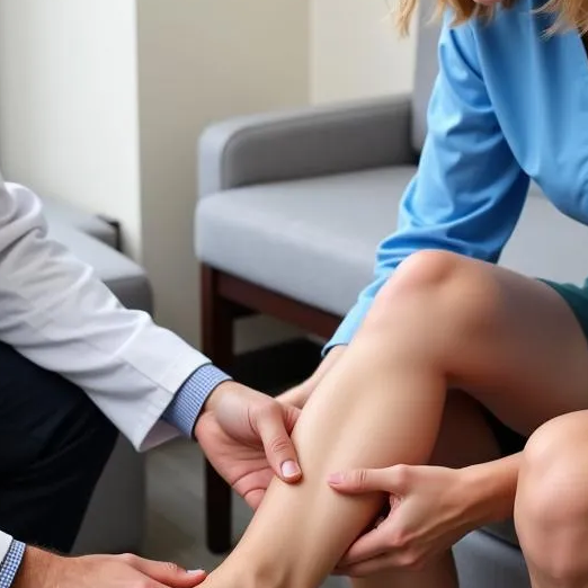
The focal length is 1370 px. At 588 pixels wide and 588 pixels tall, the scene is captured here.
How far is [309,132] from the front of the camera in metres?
2.45

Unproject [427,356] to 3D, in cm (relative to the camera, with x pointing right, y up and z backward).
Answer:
(13, -6, -137)

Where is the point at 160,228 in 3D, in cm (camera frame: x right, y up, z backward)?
(-27, 13, -274)

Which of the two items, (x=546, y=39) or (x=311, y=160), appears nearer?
(x=546, y=39)

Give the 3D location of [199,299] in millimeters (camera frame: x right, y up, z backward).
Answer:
(-182, -10, -2659)

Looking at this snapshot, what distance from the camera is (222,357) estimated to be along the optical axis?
2300 mm

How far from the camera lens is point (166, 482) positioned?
252 centimetres

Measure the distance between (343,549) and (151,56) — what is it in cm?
152

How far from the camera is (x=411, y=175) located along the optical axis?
2.47 metres

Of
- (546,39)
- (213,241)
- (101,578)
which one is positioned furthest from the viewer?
(213,241)

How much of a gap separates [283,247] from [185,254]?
72cm

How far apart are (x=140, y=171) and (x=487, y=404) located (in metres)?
1.34

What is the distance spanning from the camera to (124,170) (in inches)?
107

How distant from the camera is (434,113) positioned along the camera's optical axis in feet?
5.32

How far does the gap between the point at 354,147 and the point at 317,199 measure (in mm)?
290

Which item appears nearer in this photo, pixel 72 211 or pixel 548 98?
pixel 548 98

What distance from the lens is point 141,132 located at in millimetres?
2657

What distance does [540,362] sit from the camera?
56.0 inches

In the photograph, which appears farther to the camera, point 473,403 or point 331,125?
point 331,125

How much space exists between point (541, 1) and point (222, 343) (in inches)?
40.0

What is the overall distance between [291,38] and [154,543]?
3.79ft

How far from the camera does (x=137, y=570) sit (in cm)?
126

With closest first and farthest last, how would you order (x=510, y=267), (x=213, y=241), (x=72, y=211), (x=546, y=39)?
(x=546, y=39) < (x=510, y=267) < (x=213, y=241) < (x=72, y=211)
